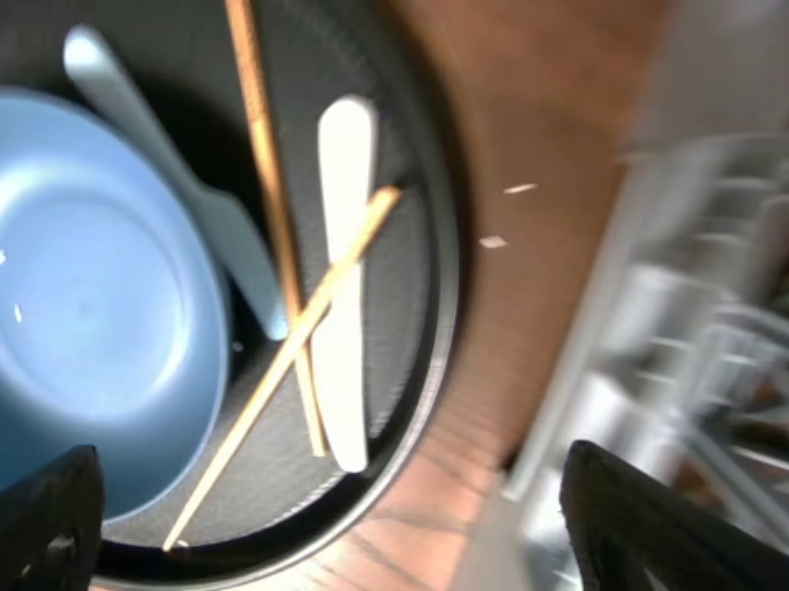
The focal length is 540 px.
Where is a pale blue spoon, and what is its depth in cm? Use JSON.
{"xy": [166, 164], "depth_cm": 24.6}
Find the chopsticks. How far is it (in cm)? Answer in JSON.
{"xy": [280, 214], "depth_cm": 24.0}
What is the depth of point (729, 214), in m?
0.20
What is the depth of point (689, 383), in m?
0.22
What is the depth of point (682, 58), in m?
0.20
